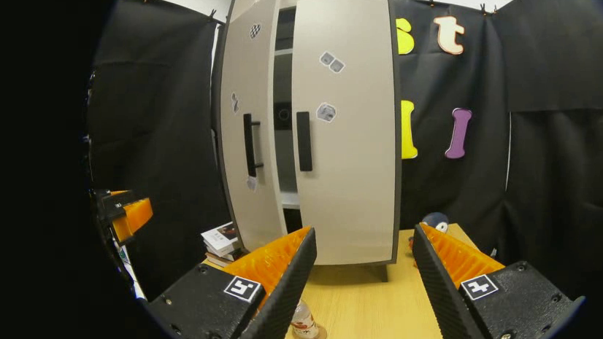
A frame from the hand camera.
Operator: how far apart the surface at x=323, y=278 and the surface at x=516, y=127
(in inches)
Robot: 50.8 in
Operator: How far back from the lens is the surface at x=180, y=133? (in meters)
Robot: 1.245 m
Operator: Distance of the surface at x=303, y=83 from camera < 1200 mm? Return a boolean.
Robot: true
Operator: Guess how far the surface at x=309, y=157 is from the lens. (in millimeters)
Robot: 513 mm
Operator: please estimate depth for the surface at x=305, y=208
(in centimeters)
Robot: 56.5 cm
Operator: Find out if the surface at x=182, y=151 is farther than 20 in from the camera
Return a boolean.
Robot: true
